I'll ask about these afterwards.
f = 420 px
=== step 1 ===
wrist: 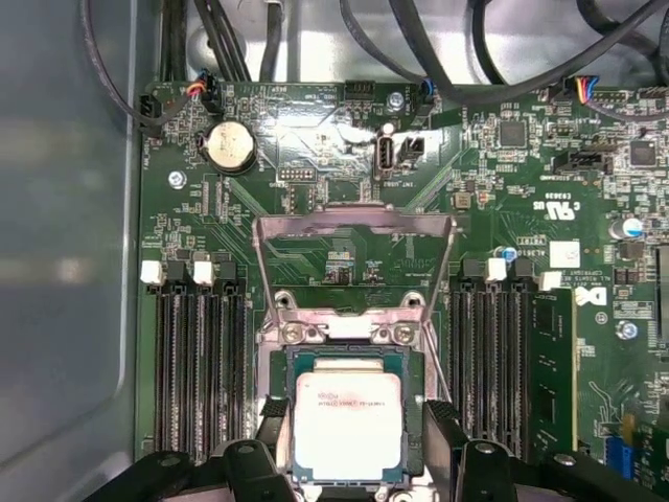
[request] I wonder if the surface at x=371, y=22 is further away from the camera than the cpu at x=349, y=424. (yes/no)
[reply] Yes
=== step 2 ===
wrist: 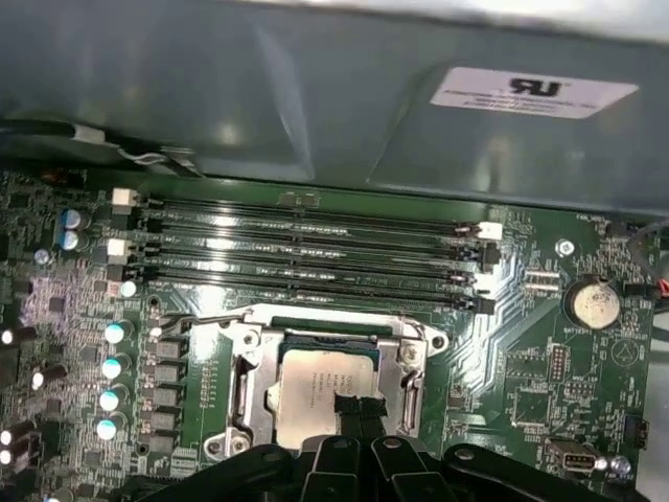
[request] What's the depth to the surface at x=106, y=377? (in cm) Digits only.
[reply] 18.4
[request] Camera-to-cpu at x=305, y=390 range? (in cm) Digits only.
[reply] 17.7
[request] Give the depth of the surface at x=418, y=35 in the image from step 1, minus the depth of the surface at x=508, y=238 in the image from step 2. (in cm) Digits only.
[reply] -5.0
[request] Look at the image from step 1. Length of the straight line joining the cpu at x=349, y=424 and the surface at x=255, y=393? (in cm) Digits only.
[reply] 4.1
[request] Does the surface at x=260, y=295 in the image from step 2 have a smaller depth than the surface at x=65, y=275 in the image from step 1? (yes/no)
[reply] No
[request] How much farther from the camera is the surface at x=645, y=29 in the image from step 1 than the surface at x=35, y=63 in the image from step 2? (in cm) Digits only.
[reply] 9.8
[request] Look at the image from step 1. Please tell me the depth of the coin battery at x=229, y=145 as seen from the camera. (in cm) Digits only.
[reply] 17.4
